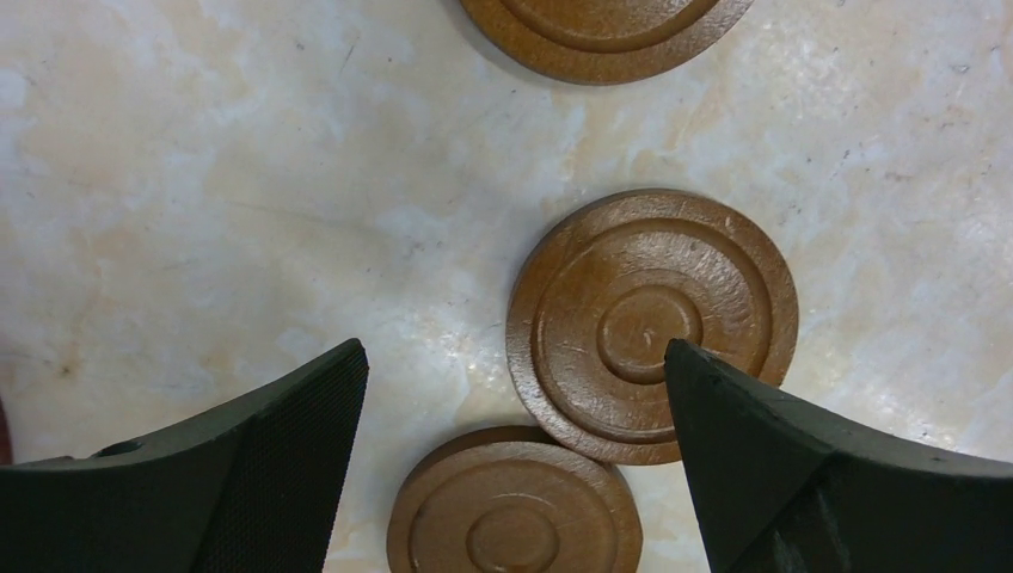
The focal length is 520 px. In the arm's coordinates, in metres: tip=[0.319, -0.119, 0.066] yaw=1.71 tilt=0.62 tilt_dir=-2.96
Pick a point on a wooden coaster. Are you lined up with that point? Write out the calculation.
Wooden coaster: at (600, 42)
Spot straight below the gripper: (518, 308)
Error right in the image ≈ 0.027 m
Error up in the image ≈ 0.090 m
Image right, in the arm's axes = (cos(yaw), sin(yaw)) = (cos(1.71), sin(1.71)) = (-0.139, 0.990)
Image up, in the arm's axes = (-sin(yaw), cos(yaw)) = (-0.990, -0.139)
Move = error right × image right + error up × image up = 0.027 × (-0.139, 0.990) + 0.090 × (-0.990, -0.139) = (-0.093, 0.014) m
New position = tip + move = (0.319, -0.119) + (-0.093, 0.014) = (0.226, -0.105) m
Distance to move = √((-0.093)² + 0.014²) = 0.094 m
Lined up (within 0.02 m)? 0.094 ≥ 0.02, so no
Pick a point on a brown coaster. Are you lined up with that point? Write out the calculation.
Brown coaster: at (656, 269)
Spot straight below the gripper: (518, 308)
Error right in the image ≈ 0.051 m
Error up in the image ≈ 0.015 m
Image right, in the arm's axes = (cos(yaw), sin(yaw)) = (cos(1.71), sin(1.71)) = (-0.139, 0.990)
Image up, in the arm's axes = (-sin(yaw), cos(yaw)) = (-0.990, -0.139)
Move = error right × image right + error up × image up = 0.051 × (-0.139, 0.990) + 0.015 × (-0.990, -0.139) = (-0.022, 0.048) m
New position = tip + move = (0.319, -0.119) + (-0.022, 0.048) = (0.297, -0.071) m
Distance to move = √((-0.022)² + 0.048²) = 0.053 m
Lined up (within 0.02 m)? 0.053 ≥ 0.02, so no
